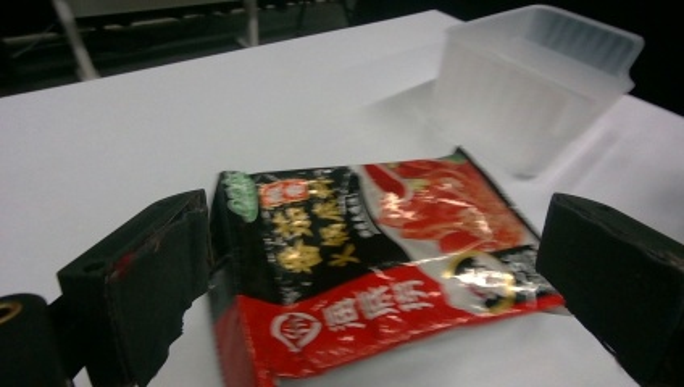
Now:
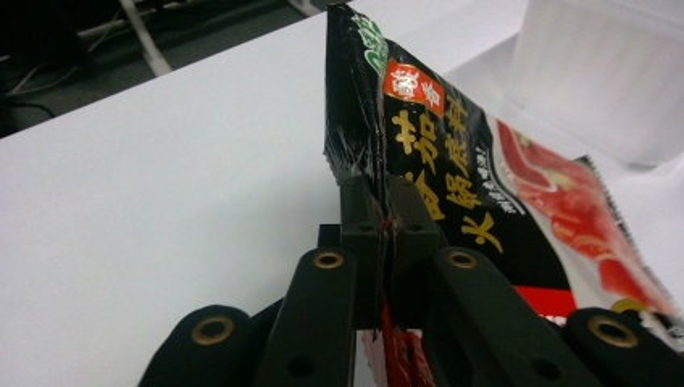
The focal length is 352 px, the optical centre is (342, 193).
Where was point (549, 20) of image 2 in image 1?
[458, 62]
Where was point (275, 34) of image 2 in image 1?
[235, 55]
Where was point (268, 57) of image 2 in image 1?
[229, 72]
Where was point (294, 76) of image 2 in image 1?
[252, 90]
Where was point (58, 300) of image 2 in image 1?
[7, 260]
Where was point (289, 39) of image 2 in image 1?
[248, 60]
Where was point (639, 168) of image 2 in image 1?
[523, 177]
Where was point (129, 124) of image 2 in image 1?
[89, 114]
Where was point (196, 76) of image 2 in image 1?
[158, 80]
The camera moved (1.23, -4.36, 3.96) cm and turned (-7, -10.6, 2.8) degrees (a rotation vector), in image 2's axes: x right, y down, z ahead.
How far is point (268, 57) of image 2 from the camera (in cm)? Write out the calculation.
Same point in image 1: (229, 72)
Lens distortion: small
Corrected for the turn = (229, 72) rotated by (7, 10.6, -2.8) degrees = (287, 32)
Parallax in y = 32 - 57 = -25 px
Pixels from centre = 32 - 193 = -161 px
Depth = (focal length * move down - pixels from centre * move ahead) / parallax = (352 * (-4.36) - (-161) * 3.96) / (-25) = (-1534.72 - (-637.56)) / (-25) = -897.16 / (-25) = 35.9 cm
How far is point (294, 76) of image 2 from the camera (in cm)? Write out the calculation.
Same point in image 1: (252, 90)
Lens distortion: small
Corrected for the turn = (252, 90) rotated by (7, 10.6, -2.8) degrees = (311, 48)
Parallax in y = 48 - 76 = -28 px
Pixels from centre = 48 - 193 = -145 px
Depth = (focal length * move down - pixels from centre * move ahead) / parallax = (352 * (-4.36) - (-145) * 3.96) / (-28) = (-1534.72 - (-574.2)) / (-28) = -960.52 / (-28) = 34.3 cm
